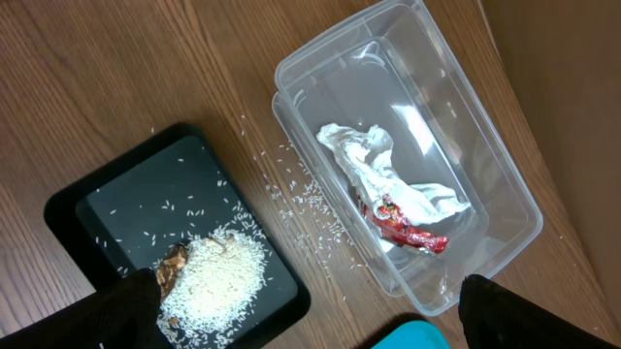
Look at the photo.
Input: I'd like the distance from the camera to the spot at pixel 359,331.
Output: 431 millimetres or so.
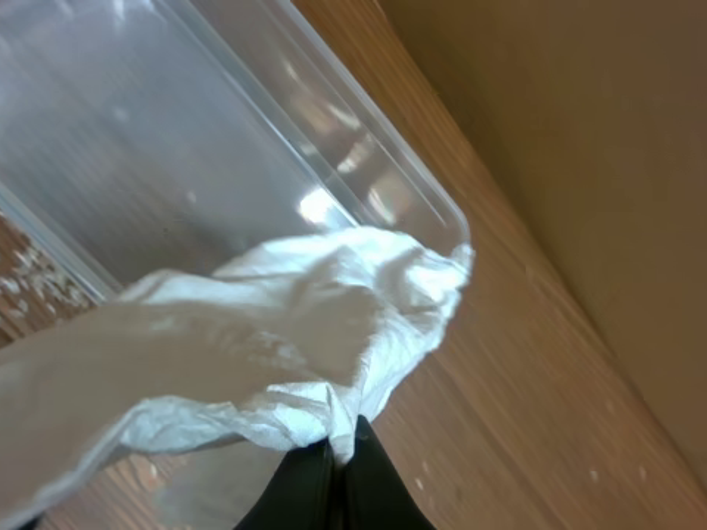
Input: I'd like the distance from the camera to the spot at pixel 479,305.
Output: 436 millimetres or so.
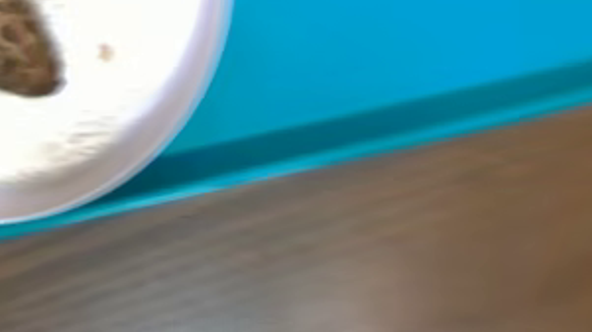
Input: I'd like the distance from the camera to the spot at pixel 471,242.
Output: 309 millimetres or so.
